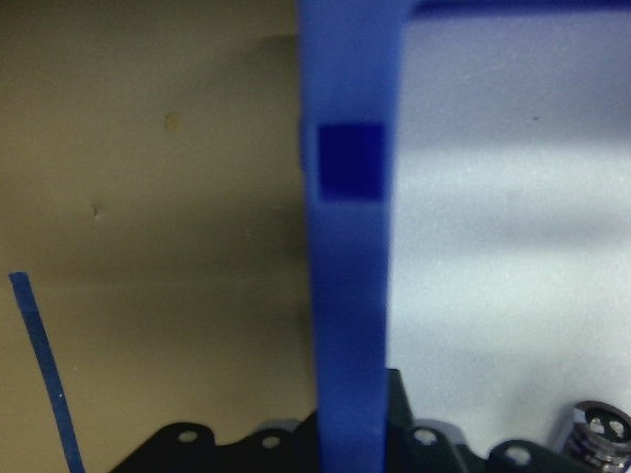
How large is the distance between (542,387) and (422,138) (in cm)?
14.7

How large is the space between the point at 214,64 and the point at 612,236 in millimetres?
194

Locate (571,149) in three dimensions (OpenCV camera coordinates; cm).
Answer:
(11.1, -3.8, 21.3)

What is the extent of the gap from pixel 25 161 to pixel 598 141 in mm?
254

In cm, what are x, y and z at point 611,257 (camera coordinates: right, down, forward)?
(13.9, 1.0, 22.9)

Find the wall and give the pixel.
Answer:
[345, 305]

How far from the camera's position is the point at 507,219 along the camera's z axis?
8.82 inches

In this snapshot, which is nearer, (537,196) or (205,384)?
(537,196)

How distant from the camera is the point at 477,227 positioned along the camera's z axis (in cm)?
22.6

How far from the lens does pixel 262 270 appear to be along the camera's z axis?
0.792ft

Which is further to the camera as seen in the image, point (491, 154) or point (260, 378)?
point (260, 378)

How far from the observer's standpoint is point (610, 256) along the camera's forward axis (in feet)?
0.75

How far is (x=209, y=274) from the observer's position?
0.794 ft

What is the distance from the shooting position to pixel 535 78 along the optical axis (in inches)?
8.02

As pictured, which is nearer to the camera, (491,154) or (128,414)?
(491,154)

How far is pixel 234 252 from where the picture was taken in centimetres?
24.0

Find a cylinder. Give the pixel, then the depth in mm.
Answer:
(604, 439), 233 mm

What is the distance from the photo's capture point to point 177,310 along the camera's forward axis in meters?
0.25

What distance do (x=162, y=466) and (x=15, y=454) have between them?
24.3cm
